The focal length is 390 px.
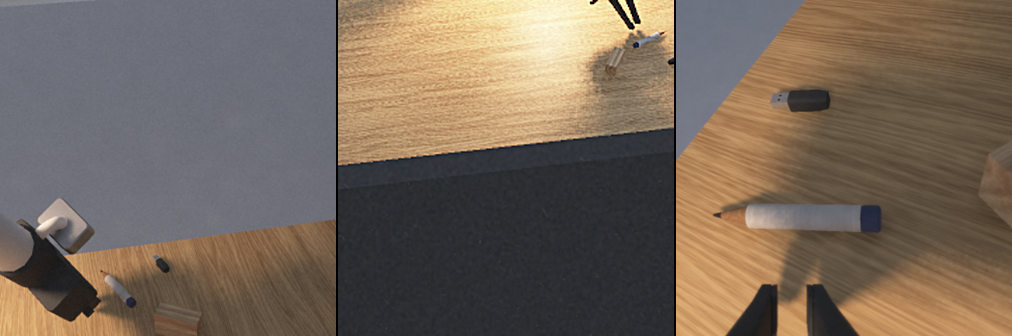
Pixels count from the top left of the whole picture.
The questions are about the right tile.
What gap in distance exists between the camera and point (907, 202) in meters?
0.20

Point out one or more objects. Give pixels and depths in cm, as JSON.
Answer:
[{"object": "plug", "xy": [801, 101], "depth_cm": 23.3}, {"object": "marker", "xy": [807, 217], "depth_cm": 18.6}]

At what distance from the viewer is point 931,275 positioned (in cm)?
17.5

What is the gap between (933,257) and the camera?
180 millimetres

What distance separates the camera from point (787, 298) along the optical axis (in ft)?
0.58

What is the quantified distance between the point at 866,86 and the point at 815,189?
0.254ft

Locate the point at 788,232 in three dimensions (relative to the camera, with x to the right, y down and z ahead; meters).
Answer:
(-0.028, 0.033, 0.196)

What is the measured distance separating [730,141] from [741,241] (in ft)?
0.23

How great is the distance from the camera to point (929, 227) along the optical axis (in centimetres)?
18.8

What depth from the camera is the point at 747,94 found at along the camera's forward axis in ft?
0.85

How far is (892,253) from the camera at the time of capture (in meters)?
0.18

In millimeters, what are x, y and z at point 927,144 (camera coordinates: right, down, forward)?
(43, -12, 215)

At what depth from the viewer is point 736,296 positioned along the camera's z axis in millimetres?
180
